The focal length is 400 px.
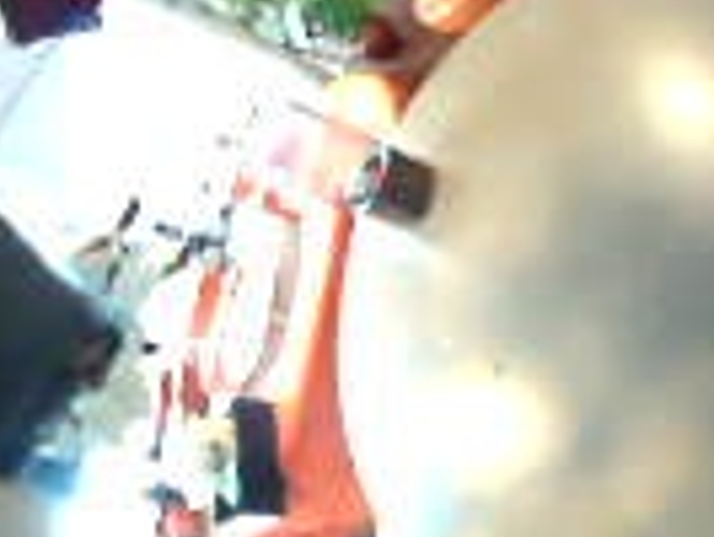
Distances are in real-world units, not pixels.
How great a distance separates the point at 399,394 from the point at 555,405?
0.834ft

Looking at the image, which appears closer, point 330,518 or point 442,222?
point 442,222

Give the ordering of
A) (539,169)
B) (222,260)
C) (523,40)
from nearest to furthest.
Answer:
(539,169), (523,40), (222,260)

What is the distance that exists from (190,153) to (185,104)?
2.011 feet

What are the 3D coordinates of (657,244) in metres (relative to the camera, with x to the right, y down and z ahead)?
(0.250, -0.015, 0.275)

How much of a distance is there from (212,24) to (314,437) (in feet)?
9.653

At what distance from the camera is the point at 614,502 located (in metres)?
0.262

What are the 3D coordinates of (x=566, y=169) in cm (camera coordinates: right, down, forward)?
(22.2, -10.7, 38.4)

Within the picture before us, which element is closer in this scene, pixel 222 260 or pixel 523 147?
pixel 523 147

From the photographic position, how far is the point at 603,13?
1.213 ft

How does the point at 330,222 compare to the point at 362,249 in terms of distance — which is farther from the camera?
the point at 330,222

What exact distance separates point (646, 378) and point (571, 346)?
0.082 metres

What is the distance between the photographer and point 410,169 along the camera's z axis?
0.588m

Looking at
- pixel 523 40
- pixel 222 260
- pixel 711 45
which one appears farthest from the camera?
pixel 222 260

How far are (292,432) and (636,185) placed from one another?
1.114 meters

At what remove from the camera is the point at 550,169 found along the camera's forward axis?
1.331 ft

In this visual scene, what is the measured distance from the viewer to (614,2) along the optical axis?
0.356m

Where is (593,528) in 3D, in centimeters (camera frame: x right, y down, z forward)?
(17.9, 23.2, 27.2)

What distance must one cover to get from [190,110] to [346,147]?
15.962 feet

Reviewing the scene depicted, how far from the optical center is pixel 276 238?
2497 mm

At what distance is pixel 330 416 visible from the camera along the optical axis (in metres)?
1.199

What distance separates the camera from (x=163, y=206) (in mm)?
4885

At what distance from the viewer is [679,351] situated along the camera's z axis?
0.242m
